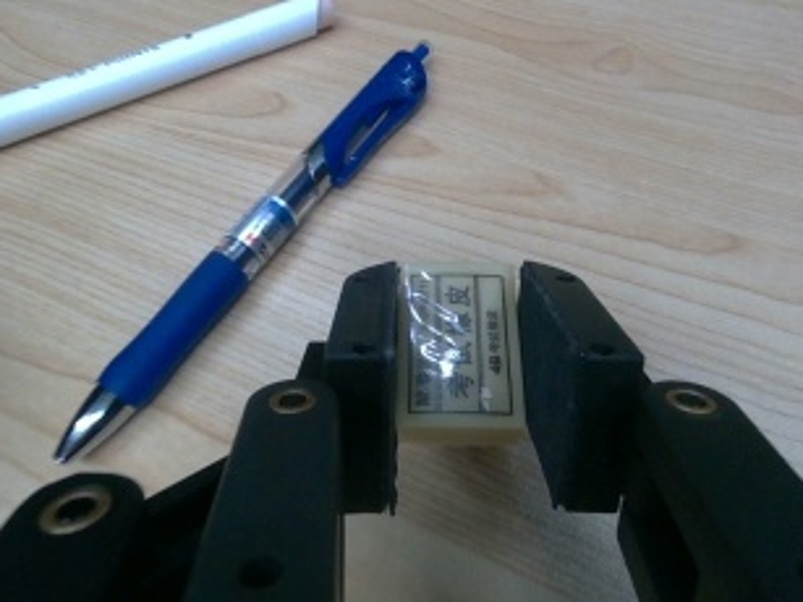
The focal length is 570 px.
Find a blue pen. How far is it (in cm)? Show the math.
Pixel: (139, 372)
Endpoints: (226, 238), (259, 268)
Span in pixels = √((259 − 226)² + (268 − 238)²) = 45 px
Actual span ≈ 1.0 cm
Distance = focal length × actual span / span in pixels = 570 × 1.0 / 45 = 12.7 cm
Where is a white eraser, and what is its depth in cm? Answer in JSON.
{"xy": [459, 409], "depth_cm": 9.1}
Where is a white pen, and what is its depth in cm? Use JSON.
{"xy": [9, 119], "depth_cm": 16.6}
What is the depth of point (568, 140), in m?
0.163
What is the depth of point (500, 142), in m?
0.164
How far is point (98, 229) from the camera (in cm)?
15.4
